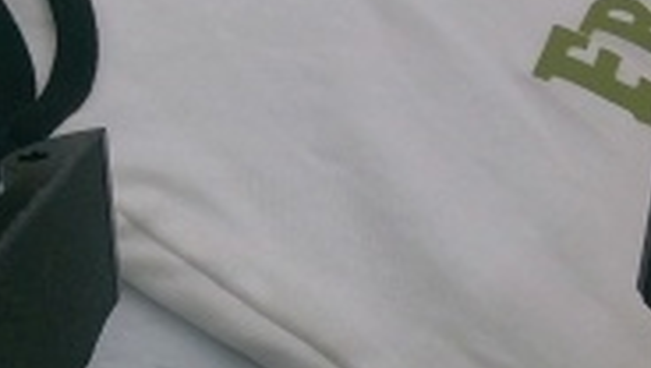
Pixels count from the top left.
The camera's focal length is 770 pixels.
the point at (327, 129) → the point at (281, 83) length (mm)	17
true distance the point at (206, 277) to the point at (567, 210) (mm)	73
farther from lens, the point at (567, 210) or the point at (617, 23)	point at (617, 23)
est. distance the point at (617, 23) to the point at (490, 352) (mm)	105
